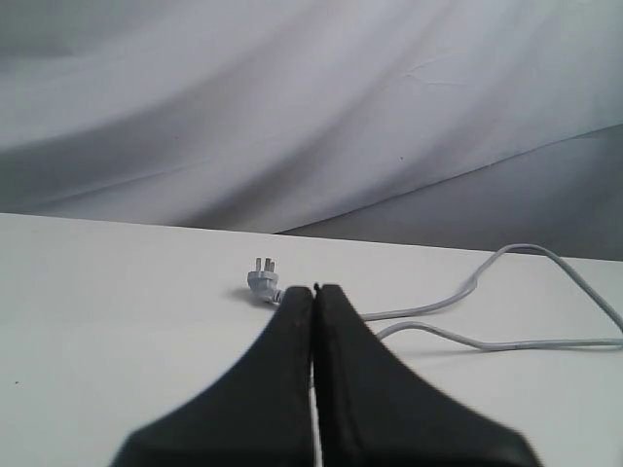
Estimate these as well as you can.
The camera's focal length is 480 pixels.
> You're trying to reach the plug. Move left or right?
left
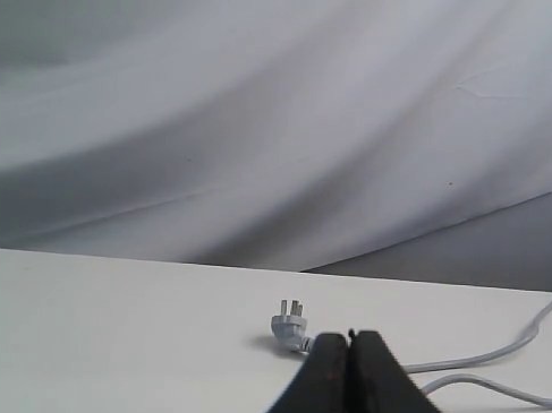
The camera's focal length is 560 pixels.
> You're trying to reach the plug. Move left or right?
left
